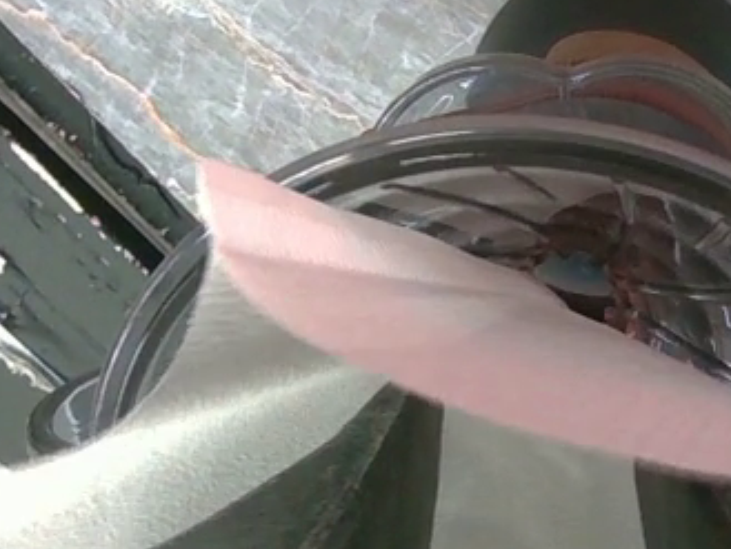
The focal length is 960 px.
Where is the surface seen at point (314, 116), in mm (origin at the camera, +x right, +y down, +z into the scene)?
(-15, -52, 322)

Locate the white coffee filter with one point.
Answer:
(498,345)

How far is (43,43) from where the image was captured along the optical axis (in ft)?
1.112

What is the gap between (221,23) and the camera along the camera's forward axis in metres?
0.318

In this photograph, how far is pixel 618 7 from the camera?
257 millimetres

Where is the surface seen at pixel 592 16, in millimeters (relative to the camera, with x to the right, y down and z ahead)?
(62, -71, 257)

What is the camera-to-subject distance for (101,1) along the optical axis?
1.072 feet

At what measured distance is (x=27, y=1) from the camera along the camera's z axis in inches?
13.15

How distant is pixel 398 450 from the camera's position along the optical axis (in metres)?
0.106

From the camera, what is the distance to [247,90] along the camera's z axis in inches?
12.78

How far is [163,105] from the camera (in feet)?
1.102
